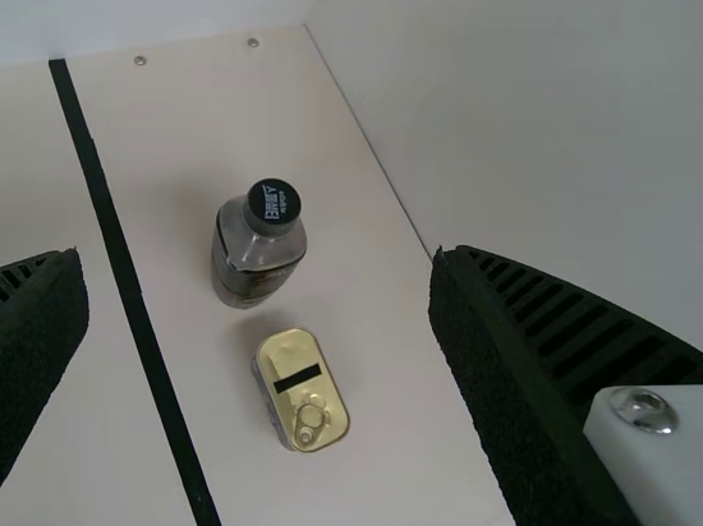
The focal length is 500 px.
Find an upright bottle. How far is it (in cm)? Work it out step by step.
Location: (256, 249)
Opposite edges: (212, 243), (307, 243)
Apparent size = 307 - 212 = 95 px
Physical size ≈ 7.6 cm
Distance = focal length * physical size / apparent size = 500 * 7.6 / 95 = 40.0 cm
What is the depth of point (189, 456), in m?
0.42
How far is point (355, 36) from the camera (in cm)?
57.8
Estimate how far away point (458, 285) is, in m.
0.10
